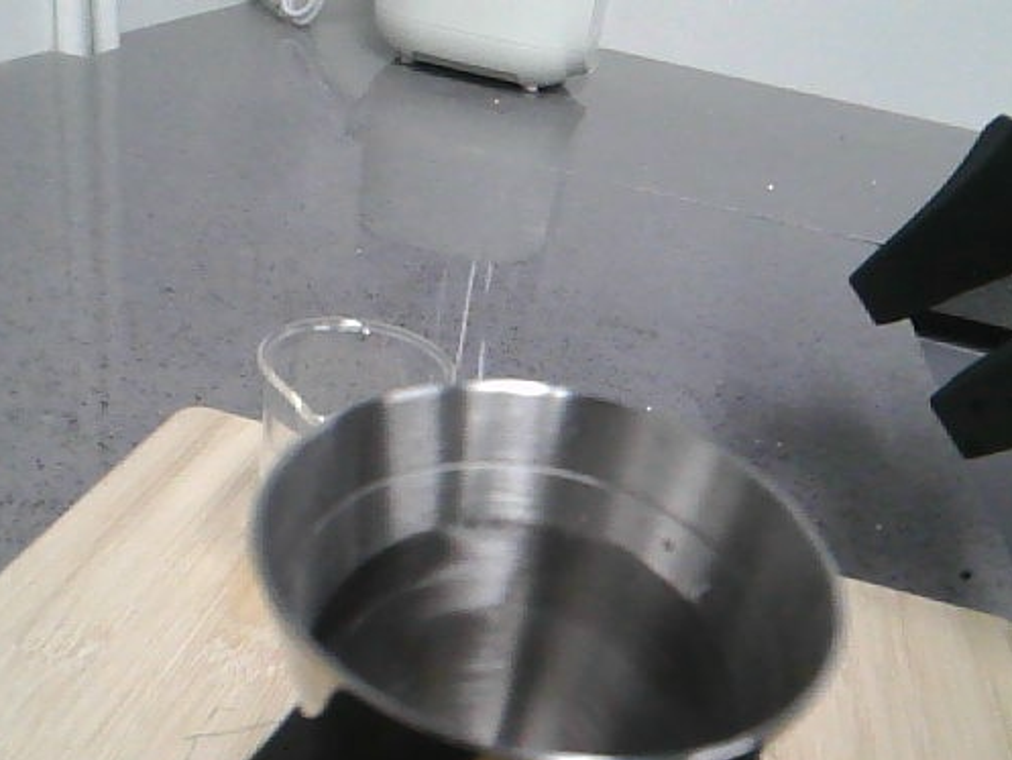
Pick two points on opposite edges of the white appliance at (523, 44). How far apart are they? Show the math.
Physical size ≈ 18.6 cm
Edges: (394, 44), (595, 44)
Size in the image = 595 − 394 = 201 px
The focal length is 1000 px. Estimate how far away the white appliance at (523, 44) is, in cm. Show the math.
Depth = focal length × physical size ÷ size in the image = 1000 × 18.6 ÷ 201 = 92.5 cm
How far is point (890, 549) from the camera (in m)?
0.371
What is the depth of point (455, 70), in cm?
94.8
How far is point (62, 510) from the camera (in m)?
0.306
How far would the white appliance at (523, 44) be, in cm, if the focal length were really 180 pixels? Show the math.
Depth = focal length × physical size ÷ size in the image = 180 × 18.6 ÷ 201 = 16.7 cm
